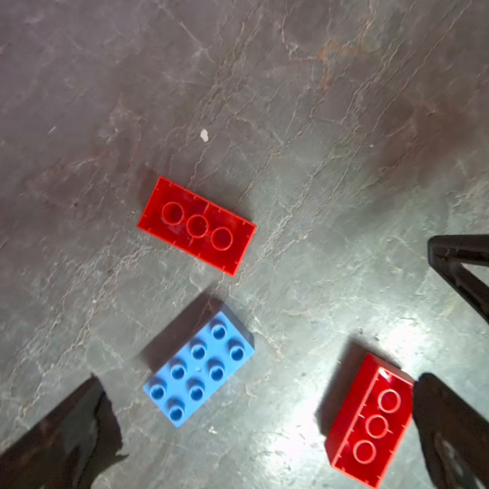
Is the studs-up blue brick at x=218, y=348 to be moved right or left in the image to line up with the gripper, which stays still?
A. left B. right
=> B.
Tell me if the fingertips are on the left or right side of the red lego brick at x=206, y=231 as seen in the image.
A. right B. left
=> A.
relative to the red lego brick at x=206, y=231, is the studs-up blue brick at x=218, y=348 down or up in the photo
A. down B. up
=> A.
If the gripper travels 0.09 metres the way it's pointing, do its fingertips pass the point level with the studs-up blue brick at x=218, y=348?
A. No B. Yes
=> B.
